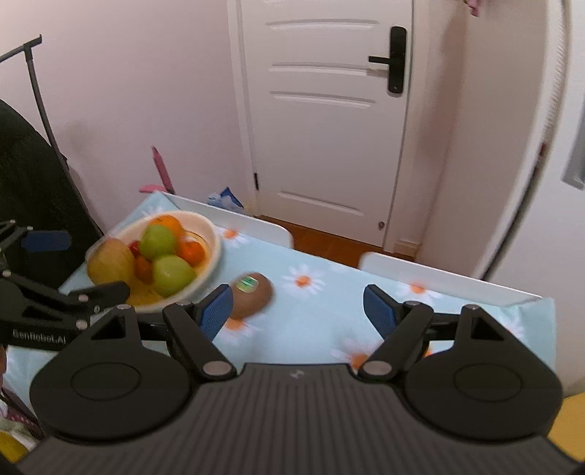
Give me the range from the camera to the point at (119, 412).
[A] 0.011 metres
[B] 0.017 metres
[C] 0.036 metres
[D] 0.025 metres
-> [C] 0.036 metres
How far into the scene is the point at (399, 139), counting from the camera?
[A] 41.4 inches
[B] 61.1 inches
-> [A] 41.4 inches
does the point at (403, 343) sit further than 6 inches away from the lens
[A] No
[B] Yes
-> [A] No
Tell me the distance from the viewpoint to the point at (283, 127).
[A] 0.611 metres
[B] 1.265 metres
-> [B] 1.265 metres
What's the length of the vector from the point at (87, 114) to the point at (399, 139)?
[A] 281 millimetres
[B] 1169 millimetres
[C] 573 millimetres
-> [B] 1169 millimetres
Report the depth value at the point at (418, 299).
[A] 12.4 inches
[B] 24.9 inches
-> [A] 12.4 inches
